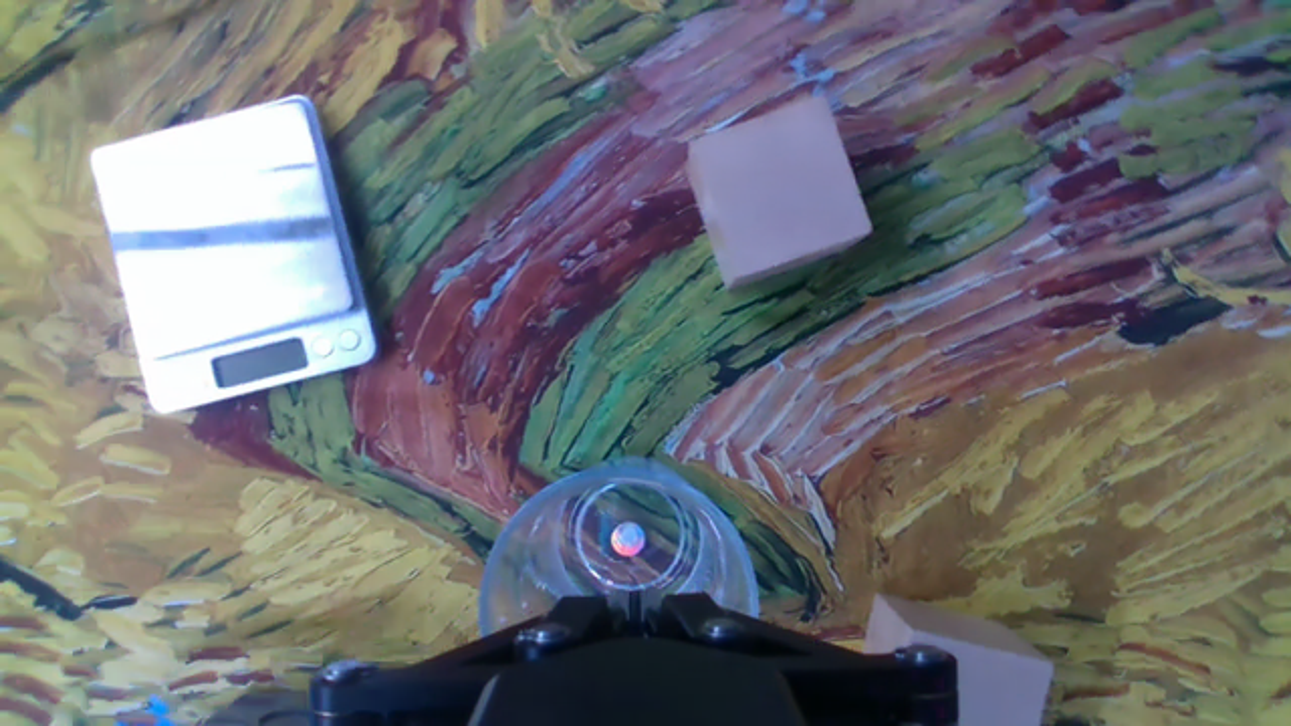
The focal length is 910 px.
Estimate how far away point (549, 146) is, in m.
0.424
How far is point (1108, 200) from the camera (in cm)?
42.0
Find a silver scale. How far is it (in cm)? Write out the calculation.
Pixel: (216, 188)
Edge pixels: (200, 122), (266, 386)
Apparent size = √((266 - 200)² + (386 - 122)²) = 272 px
Physical size ≈ 12.4 cm
Depth = focal length · physical size / apparent size = 910 · 12.4 / 272 = 41.5 cm
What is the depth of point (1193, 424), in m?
0.418
